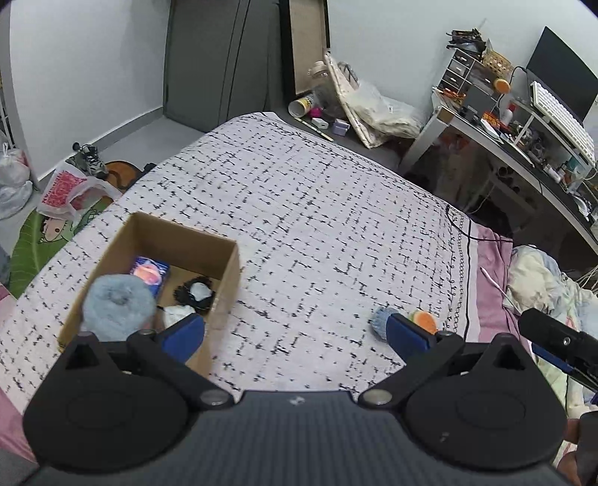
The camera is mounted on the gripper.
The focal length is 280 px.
Q: Give me the range from the camera to the fluffy pale-blue plush @ 118,305. Measure in m. No need to be exact.
A: Approximately 0.25 m.
Q: How long would a straight line from the cluttered desk @ 505,131 to the surface at 150,61 be? Measure in m. No need to be exact.
A: roughly 1.71 m
Q: Find the depth of the black dashed grid @ 318,224. Measure in m. No need to be exact.
A: Maybe 0.50 m.
